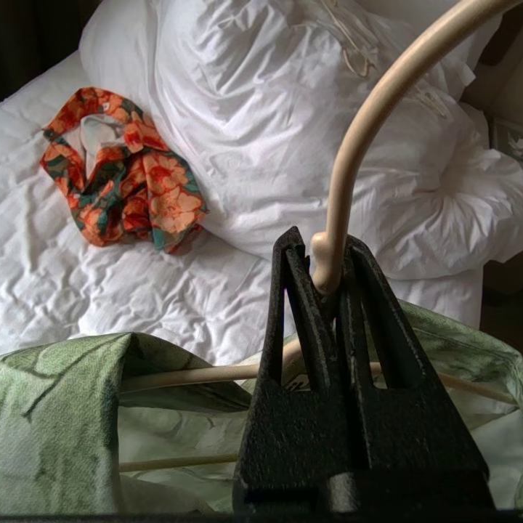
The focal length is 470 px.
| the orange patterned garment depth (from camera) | 0.858 m |
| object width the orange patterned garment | 0.225 m |
